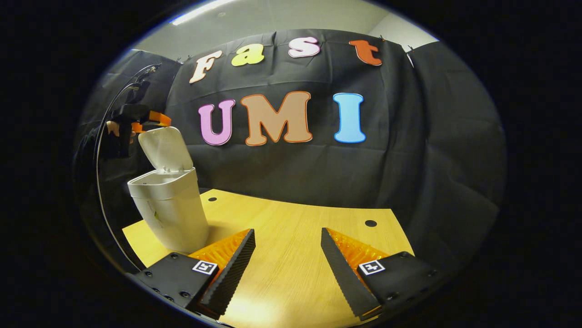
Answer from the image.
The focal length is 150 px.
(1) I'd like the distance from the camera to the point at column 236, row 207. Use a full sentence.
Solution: From the lens, the point at column 236, row 207 is about 70.4 centimetres away.
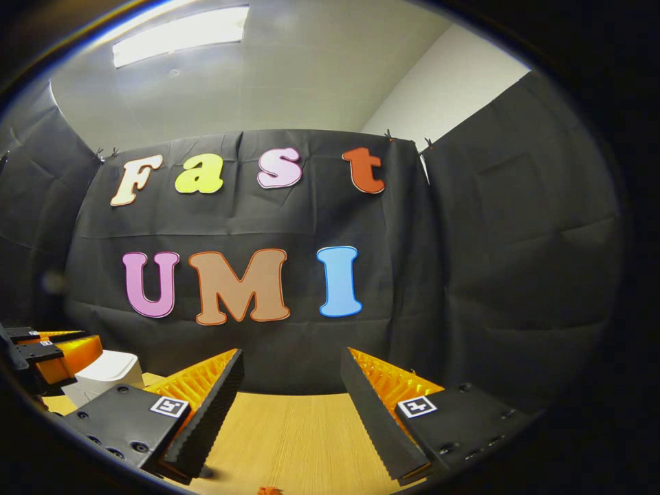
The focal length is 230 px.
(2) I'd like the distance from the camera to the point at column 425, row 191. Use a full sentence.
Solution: From the lens, the point at column 425, row 191 is about 106.2 centimetres away.
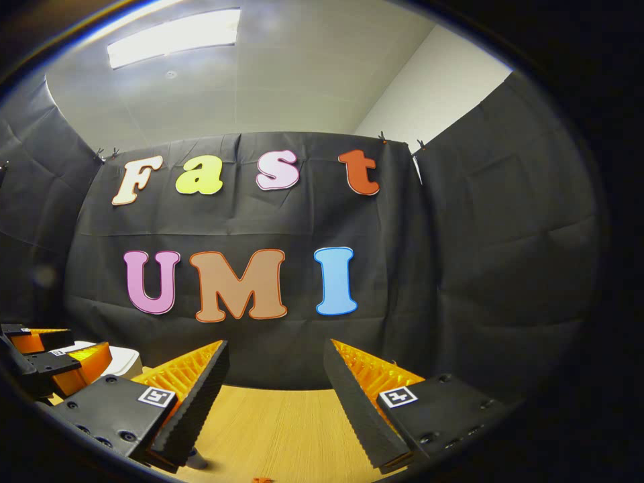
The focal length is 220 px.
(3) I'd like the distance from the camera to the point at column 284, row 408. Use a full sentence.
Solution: From the lens, the point at column 284, row 408 is about 51.2 centimetres away.
